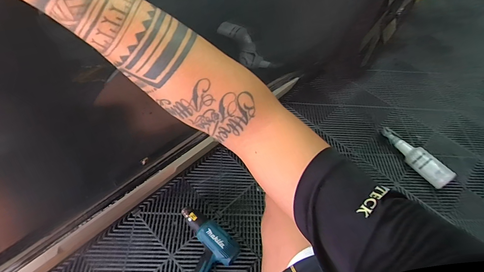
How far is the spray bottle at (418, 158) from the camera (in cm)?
112.1
